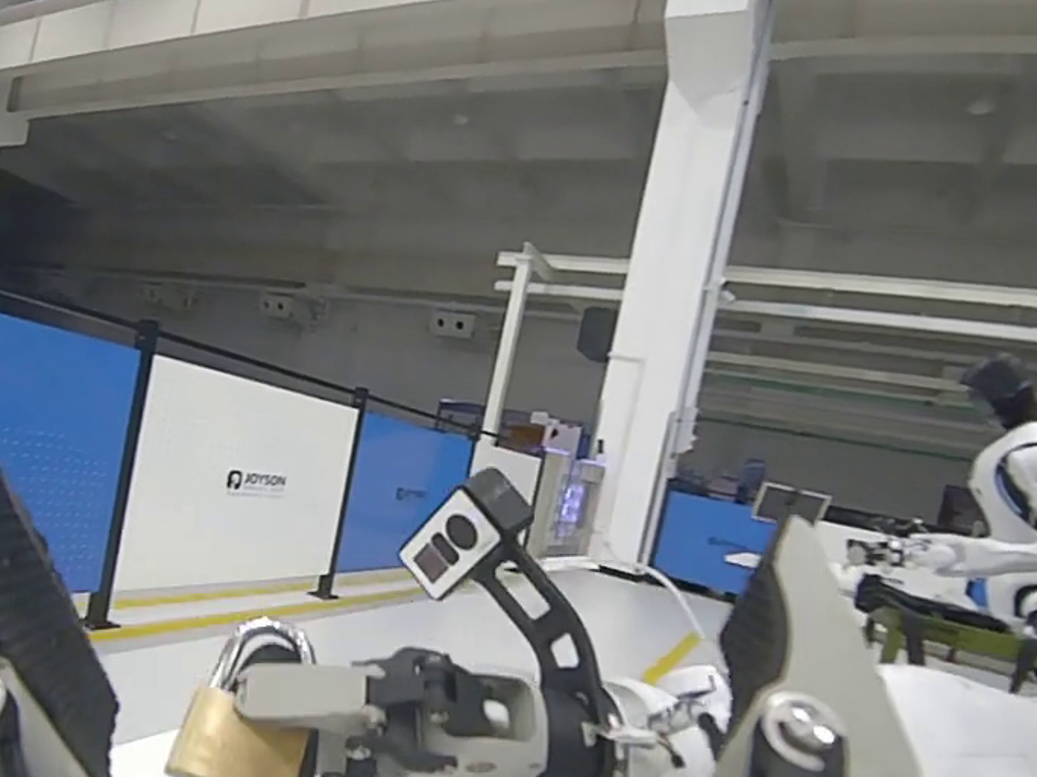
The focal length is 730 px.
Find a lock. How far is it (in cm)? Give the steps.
Pixel: (226, 756)
Edges: (184, 721), (303, 761)
Size in the image = sqrt((303 - 184)**2 + (761 - 721)**2) = 126 px
Actual size ~ 4.8 cm
Distance from the camera = focal length * actual size / size in the image = 730 * 4.8 / 126 = 27.8 cm
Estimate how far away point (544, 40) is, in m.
7.189
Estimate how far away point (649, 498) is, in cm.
659.2
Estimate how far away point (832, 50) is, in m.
6.207
